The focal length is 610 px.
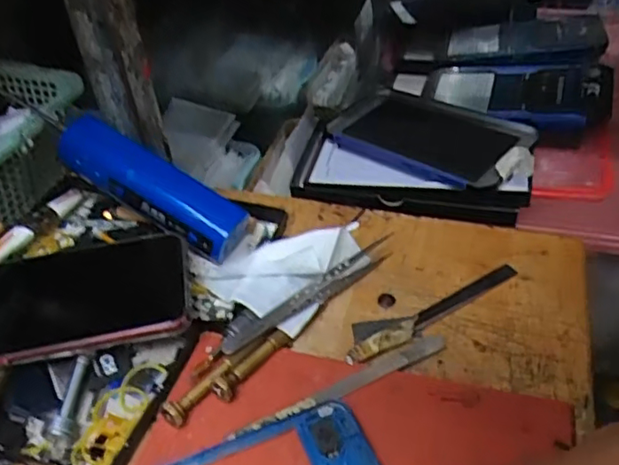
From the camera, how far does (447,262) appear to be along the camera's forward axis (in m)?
0.390

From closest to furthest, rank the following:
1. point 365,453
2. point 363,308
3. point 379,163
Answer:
point 365,453 → point 363,308 → point 379,163

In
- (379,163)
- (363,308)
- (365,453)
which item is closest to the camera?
(365,453)

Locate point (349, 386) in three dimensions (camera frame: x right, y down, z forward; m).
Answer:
(0.021, 0.081, 0.320)

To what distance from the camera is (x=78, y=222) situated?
1.409ft

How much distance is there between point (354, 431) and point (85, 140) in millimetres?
240

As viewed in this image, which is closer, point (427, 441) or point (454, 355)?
point (427, 441)

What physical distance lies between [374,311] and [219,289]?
9.6cm

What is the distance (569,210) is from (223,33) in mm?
526

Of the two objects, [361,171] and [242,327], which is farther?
[361,171]

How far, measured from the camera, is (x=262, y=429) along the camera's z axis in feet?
0.992

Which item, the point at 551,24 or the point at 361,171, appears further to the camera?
the point at 551,24

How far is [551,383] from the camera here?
1.053ft

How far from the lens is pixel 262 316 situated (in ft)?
1.141

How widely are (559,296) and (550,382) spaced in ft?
0.215

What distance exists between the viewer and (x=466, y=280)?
1.242 ft

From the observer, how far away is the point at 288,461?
292mm

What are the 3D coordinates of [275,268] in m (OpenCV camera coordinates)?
(-0.021, 0.022, 0.365)

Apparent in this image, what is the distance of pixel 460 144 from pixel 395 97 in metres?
0.078

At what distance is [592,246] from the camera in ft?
1.444

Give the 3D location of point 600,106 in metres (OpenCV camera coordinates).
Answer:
(0.240, -0.103, 0.498)

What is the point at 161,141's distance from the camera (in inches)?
16.82

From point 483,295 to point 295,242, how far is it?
0.119 m
